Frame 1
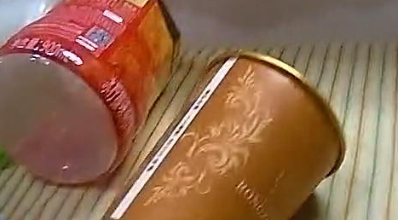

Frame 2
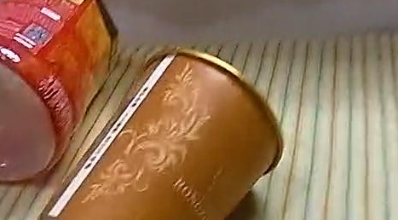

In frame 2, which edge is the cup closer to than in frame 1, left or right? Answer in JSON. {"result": "left"}
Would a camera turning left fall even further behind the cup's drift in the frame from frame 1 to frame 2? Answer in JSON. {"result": "no"}
